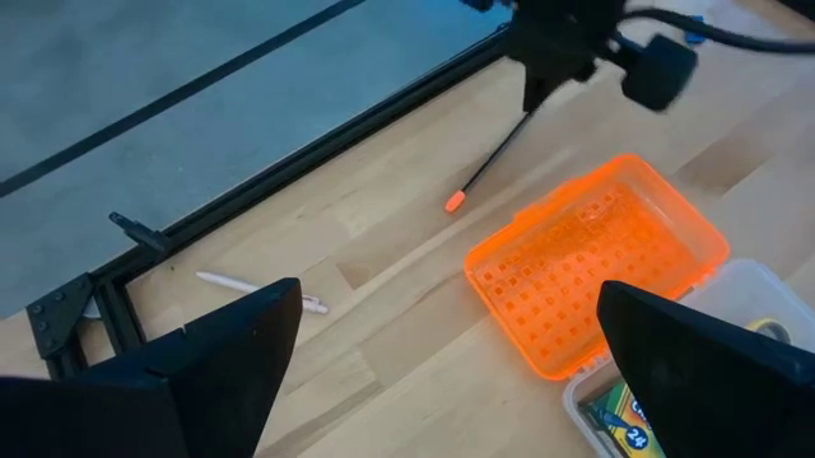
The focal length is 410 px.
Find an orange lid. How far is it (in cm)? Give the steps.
Position in the image: (615, 228)
Endpoints: (503, 326), (680, 195)
Apparent span = sqrt((680 - 503)**2 + (326 - 195)**2) = 220 px
True span ~ 21.6 cm
Depth = focal length * true span / apparent span = 410 * 21.6 / 220 = 40.3 cm
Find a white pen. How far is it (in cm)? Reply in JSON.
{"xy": [312, 305], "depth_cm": 39.8}
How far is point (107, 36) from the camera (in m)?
1.780
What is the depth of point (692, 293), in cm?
35.2
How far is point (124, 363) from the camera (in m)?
0.064
